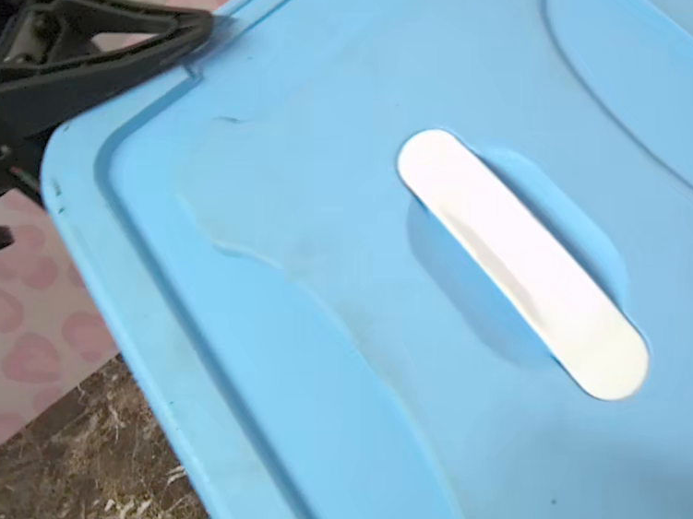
Need the farther of the point at (x=423, y=22) and the point at (x=592, y=365) from the camera. point at (x=423, y=22)
Is the point at (x=385, y=129) at less than 400 millimetres from the camera? Yes or no? Yes
Determine the distance from the point at (x=324, y=222) to the point at (x=423, y=22). Measure in millimetres. Leave out the unit. 88
From where this photo was taken, how far away is the point at (x=324, y=222) (millimetres)? Leave out the unit. 229
For my depth test, please say which of the point at (x=630, y=288) and the point at (x=667, y=42) is the farther object. point at (x=667, y=42)
What is the distance between the camera and the point at (x=515, y=227) (millimetres)? Leave out the unit. 201
